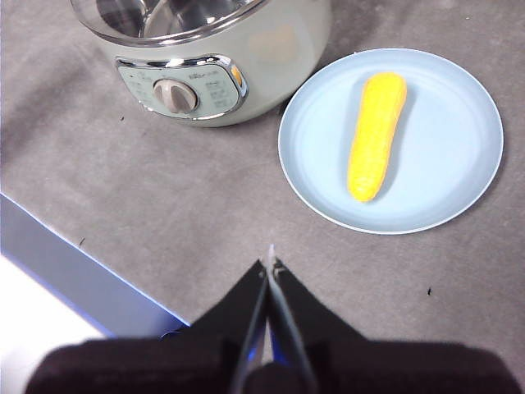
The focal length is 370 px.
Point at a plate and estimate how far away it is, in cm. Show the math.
Position in the image: (460, 123)
Edges: (278, 141), (503, 141)
Span in the image = 503 − 278 = 225 px
Actual span ≈ 20.0 cm
Distance = focal length × actual span ÷ span in the image = 370 × 20.0 ÷ 225 = 32.9 cm
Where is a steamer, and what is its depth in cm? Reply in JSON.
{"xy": [271, 66], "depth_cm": 34.5}
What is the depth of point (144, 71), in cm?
33.1
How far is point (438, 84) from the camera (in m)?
0.37
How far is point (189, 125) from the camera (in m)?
0.43
